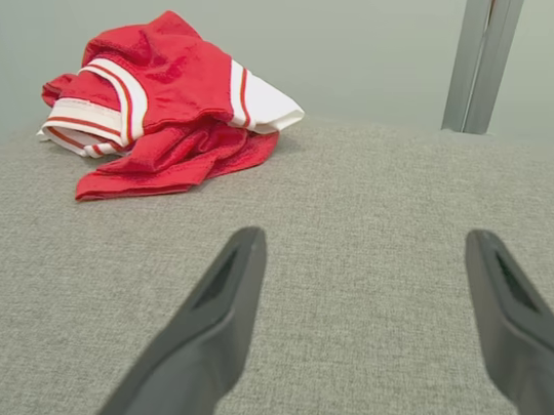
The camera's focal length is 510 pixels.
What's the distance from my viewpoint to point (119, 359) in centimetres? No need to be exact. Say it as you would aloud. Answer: twenty-three centimetres
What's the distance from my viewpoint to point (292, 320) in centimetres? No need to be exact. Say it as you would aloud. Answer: twenty-four centimetres
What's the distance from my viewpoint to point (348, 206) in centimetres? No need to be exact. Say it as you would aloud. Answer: thirty-two centimetres
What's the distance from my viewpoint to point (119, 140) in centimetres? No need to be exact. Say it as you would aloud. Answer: thirty-six centimetres
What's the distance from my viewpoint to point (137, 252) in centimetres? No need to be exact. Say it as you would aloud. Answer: twenty-nine centimetres
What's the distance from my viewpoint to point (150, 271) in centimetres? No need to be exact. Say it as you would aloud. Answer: twenty-seven centimetres
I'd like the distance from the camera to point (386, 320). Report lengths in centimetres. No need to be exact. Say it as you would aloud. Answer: twenty-four centimetres
